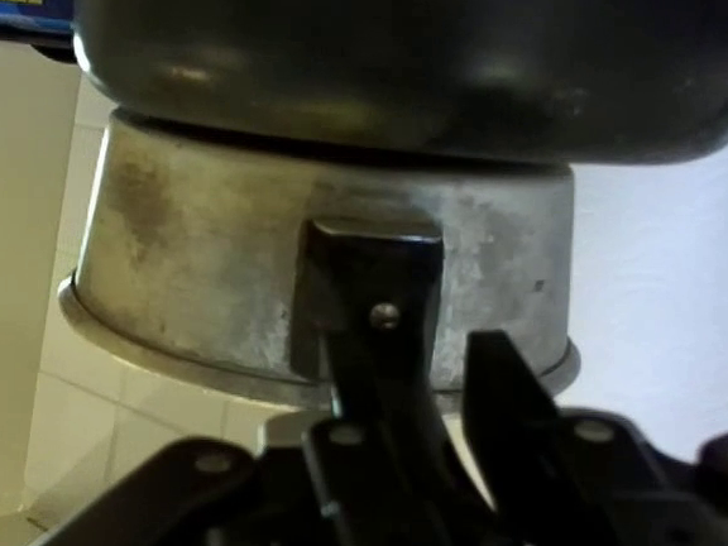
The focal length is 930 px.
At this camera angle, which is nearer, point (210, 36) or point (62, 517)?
point (210, 36)

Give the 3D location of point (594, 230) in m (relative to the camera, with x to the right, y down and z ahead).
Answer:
(0.100, -0.019, 0.422)

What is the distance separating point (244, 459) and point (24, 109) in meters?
0.826

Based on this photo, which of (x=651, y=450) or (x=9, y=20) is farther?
(x=9, y=20)

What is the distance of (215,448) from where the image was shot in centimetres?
11.8

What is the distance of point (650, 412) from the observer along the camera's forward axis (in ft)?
1.357

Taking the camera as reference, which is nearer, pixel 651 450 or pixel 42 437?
pixel 651 450

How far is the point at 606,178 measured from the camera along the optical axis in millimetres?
420

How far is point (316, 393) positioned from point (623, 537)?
9.8cm

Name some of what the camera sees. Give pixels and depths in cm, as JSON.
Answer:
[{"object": "silver pot", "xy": [231, 257], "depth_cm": 18.5}]

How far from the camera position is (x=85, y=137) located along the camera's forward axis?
0.812 m

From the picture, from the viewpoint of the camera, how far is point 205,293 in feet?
0.613

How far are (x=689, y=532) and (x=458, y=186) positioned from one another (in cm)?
9.9

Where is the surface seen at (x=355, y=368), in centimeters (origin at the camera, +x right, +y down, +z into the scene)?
(-0.2, 1.5, 14.9)

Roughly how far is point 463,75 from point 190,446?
0.298 ft

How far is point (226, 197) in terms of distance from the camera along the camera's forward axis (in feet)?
0.606

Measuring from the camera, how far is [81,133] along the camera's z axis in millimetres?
818

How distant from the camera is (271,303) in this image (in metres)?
0.186
